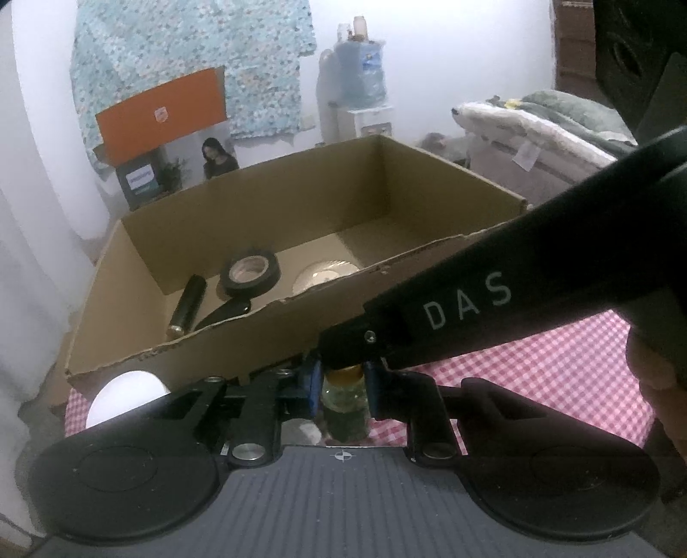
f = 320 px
Compute the depth of the spot at x=216, y=49 in camera coordinates. Measure in inches.
47.6in

what depth is the dropper bottle @ x=344, y=401 at
Measure in inches.
5.6in

Find the depth of the spot at x=257, y=396. Measure in inches.
3.5in

Is the spot at x=122, y=120 further away from the camera than the pink-checked counter @ x=558, y=368?
yes

Say whether the spot at x=174, y=171 sits closer to the lens than the spot at x=379, y=373 does.
no

distance from camera to the spot at x=428, y=477 in inches?
2.2in

Work out how far the pink-checked counter @ x=558, y=368 is from the dropper bottle @ x=344, y=401. Measure in inches.
7.1in

